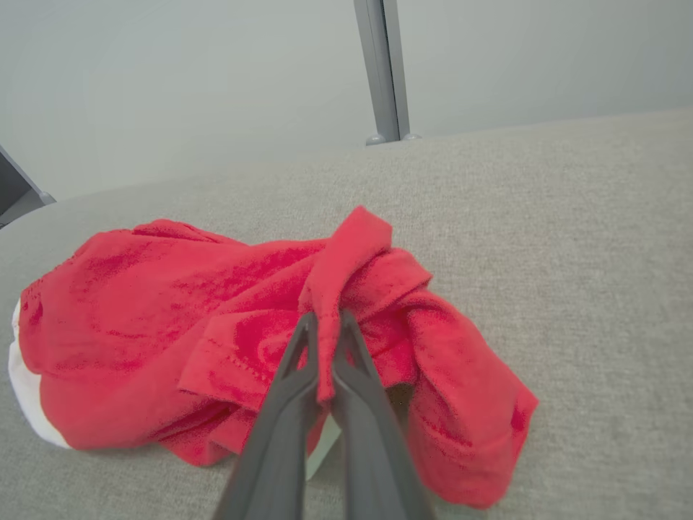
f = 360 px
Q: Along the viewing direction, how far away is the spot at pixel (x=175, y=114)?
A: About 723 mm.
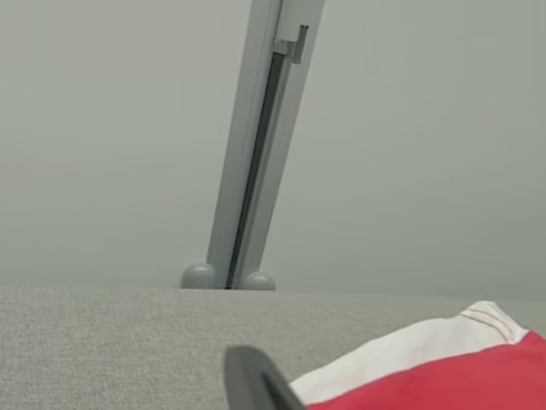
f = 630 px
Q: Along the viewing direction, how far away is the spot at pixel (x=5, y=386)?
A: About 270 mm.
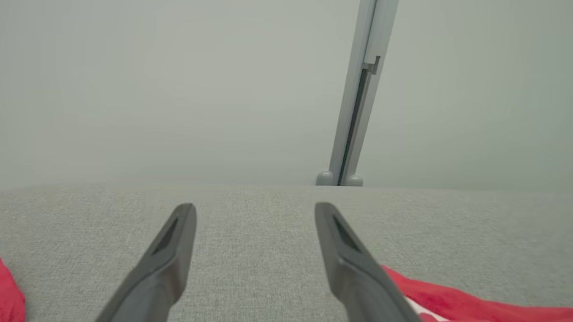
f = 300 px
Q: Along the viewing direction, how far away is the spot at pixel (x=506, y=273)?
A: About 267 mm.
